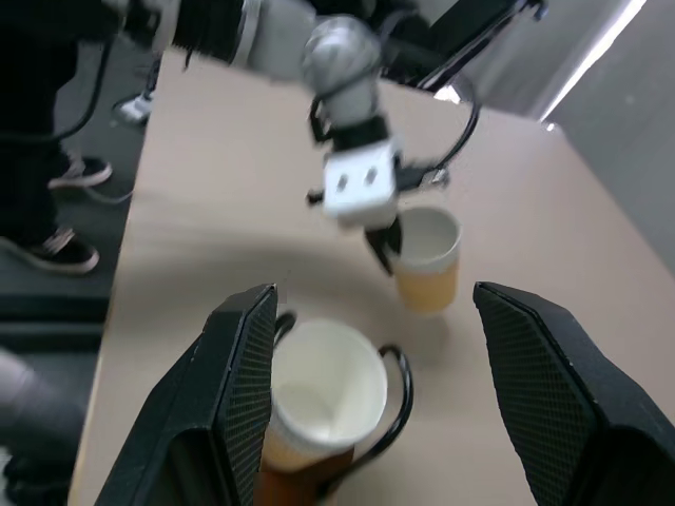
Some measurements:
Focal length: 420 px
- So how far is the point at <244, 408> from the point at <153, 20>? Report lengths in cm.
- 30.8 cm
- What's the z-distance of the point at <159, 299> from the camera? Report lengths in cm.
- 35.7 cm
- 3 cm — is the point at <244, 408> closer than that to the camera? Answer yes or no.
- no
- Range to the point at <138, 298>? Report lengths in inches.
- 13.8 in
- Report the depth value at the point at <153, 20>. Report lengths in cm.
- 28.8 cm
